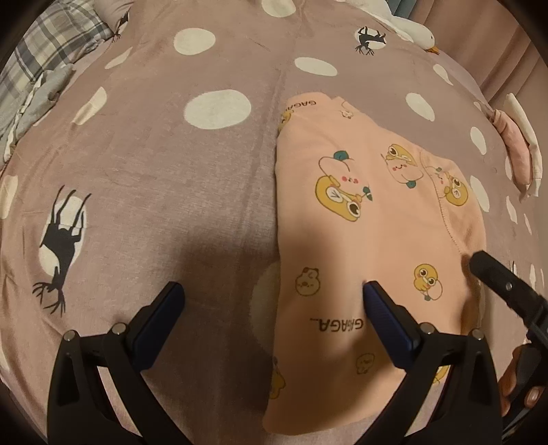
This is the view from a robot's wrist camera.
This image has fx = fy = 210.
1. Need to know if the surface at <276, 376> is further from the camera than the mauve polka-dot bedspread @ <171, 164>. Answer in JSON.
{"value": false}
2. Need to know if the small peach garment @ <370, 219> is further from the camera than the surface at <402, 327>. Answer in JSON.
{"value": true}
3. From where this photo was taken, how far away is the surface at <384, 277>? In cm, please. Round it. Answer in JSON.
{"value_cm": 11}
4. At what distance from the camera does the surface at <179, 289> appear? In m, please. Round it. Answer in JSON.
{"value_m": 0.10}
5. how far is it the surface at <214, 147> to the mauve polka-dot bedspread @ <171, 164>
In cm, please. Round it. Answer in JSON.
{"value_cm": 4}
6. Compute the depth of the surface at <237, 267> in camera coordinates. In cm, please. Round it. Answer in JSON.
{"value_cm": 12}
